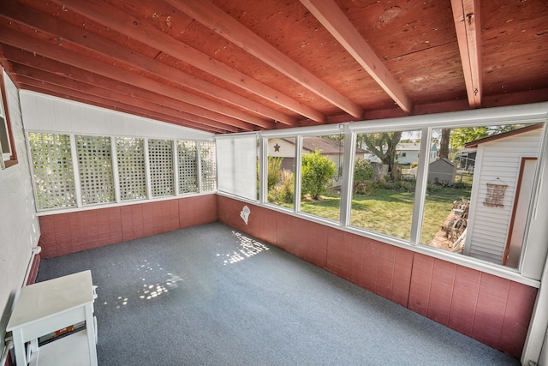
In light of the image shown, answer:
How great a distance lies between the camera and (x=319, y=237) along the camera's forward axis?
3.49 m

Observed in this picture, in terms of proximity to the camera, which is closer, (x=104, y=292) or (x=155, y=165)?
(x=104, y=292)

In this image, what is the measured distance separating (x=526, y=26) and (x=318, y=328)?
2.82 meters

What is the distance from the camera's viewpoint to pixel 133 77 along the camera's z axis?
236 centimetres

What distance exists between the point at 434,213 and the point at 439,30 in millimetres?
2193

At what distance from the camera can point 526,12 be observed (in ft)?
3.58

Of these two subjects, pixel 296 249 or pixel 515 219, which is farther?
pixel 296 249

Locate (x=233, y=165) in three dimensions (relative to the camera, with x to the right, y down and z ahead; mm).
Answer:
(-1002, -422, 5285)

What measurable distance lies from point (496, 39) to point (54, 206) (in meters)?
5.92

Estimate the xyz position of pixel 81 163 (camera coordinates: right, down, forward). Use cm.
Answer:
(-353, -36, 394)

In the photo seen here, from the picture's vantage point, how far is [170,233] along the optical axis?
498 centimetres

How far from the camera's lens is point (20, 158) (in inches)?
115

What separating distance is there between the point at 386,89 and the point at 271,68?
1032 millimetres

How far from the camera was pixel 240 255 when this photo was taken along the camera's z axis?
3959 mm

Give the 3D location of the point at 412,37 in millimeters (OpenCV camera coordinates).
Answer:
(876, -923, 1359)

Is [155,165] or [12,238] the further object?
[155,165]

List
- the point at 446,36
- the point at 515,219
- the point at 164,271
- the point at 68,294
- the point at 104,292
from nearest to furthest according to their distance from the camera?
the point at 446,36 → the point at 68,294 → the point at 515,219 → the point at 104,292 → the point at 164,271

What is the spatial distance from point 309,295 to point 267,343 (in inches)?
36.0

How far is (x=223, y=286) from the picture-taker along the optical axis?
3008 millimetres

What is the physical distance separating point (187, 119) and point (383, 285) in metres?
4.28

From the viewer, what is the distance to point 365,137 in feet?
10.9

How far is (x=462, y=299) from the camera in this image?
2250mm

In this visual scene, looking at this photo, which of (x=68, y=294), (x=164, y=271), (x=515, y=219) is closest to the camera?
(x=68, y=294)
